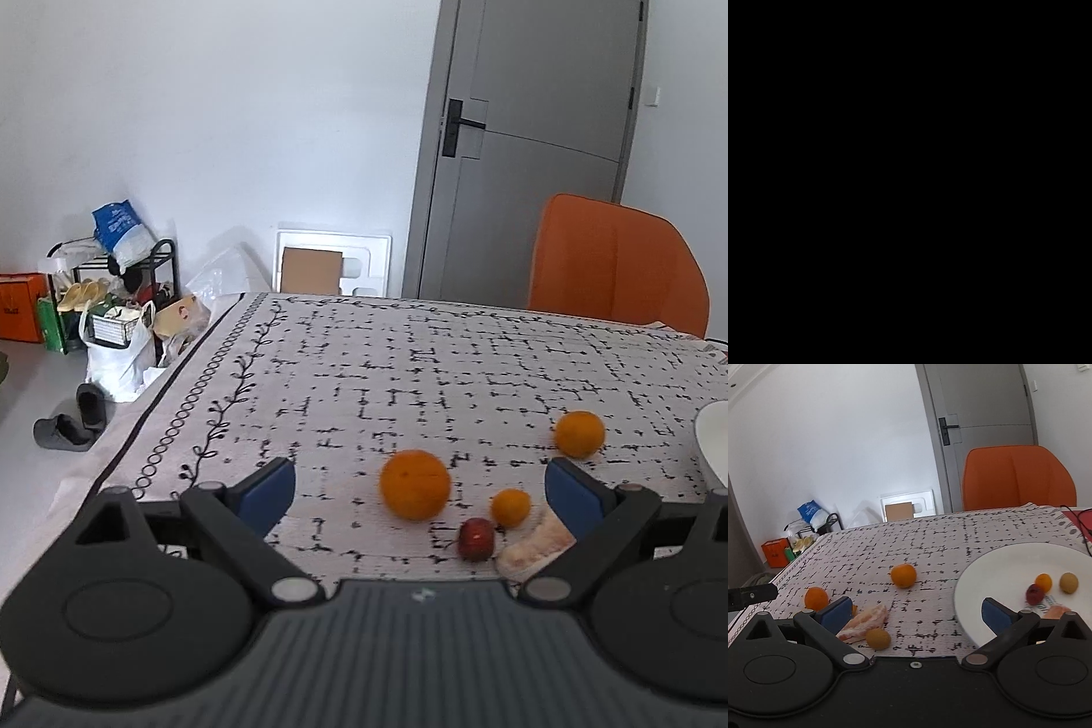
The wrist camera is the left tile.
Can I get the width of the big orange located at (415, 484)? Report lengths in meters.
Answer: Approximately 0.042 meters.
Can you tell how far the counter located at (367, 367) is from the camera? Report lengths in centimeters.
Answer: That's 38.9 centimeters.
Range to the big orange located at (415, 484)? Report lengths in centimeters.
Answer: About 23.5 centimeters.
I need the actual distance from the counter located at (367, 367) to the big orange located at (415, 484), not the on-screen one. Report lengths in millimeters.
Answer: Just about 172 millimeters.
